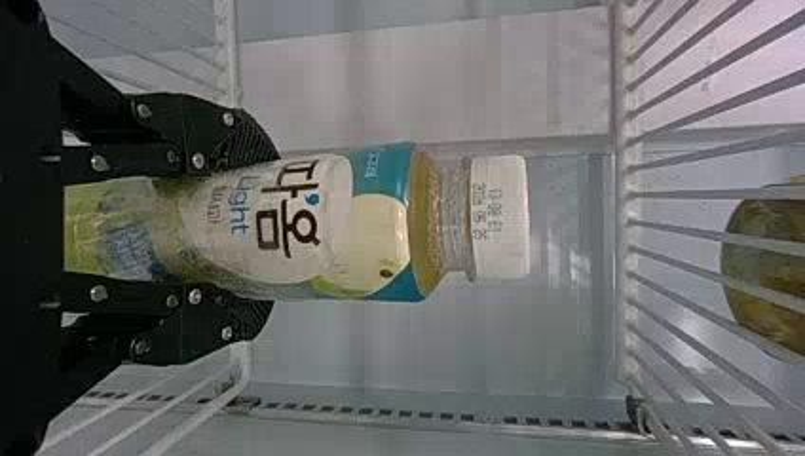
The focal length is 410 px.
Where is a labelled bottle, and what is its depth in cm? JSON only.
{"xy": [354, 225], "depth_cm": 12.4}
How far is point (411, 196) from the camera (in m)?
0.122
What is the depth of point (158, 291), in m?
0.118
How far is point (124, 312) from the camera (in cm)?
10.9
